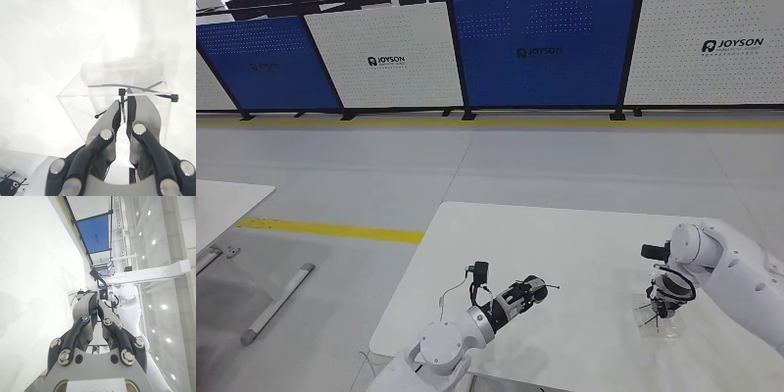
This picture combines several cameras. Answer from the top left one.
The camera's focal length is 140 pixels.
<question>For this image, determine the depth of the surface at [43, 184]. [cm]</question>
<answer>48.3 cm</answer>
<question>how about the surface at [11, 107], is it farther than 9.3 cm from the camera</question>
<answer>yes</answer>
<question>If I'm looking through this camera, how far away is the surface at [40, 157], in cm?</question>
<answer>236.0 cm</answer>
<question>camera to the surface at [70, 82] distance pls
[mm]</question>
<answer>154 mm</answer>
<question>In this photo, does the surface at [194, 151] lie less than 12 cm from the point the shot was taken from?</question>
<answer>no</answer>
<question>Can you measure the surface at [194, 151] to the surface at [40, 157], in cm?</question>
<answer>259.6 cm</answer>
